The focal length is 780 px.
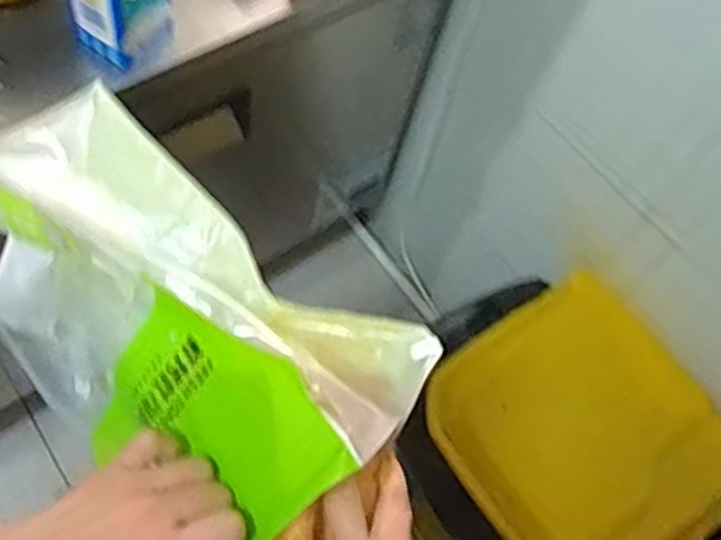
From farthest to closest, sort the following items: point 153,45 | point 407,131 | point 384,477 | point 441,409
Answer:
point 407,131 → point 441,409 → point 153,45 → point 384,477

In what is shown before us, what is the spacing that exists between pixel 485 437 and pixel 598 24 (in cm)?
50.2

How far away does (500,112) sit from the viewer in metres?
1.118

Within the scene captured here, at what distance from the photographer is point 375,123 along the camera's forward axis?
1252mm

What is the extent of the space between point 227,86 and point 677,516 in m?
0.732

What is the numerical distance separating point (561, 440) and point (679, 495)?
0.490ft

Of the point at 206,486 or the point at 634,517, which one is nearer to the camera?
the point at 206,486

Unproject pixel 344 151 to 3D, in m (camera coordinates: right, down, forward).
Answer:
(-0.030, -0.196, 1.283)

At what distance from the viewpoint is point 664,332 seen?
1.060 metres

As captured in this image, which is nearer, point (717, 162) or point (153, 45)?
point (153, 45)

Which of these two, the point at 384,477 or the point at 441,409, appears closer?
the point at 384,477

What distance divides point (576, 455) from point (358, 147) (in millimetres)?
580

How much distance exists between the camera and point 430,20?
1088mm

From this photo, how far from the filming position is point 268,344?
39.3cm

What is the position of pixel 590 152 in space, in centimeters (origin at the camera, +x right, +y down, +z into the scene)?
(29.1, -15.2, 103.5)

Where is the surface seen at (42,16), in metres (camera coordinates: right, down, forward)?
(-0.341, -0.271, 0.792)

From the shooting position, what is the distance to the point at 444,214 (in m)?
1.357

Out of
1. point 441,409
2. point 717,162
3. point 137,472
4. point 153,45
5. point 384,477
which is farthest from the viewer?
point 441,409

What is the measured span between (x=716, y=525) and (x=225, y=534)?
2.634 ft

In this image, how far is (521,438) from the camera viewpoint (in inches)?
38.42

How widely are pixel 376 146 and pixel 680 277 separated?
1.657 feet

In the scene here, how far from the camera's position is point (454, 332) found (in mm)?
1125

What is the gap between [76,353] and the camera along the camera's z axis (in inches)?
20.03
